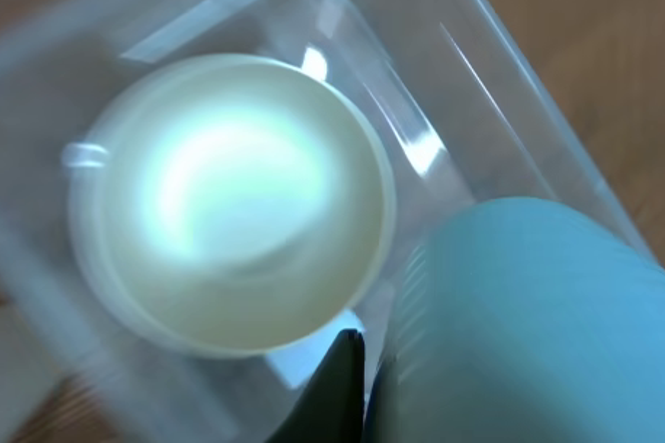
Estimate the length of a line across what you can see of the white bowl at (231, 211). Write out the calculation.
Actual size ≈ 16.8 cm
Edges: (232, 55), (232, 355)
Apparent size = 355 - 55 = 300 px
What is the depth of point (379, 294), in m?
0.376
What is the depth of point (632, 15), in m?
0.447
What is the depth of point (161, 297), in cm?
27.5
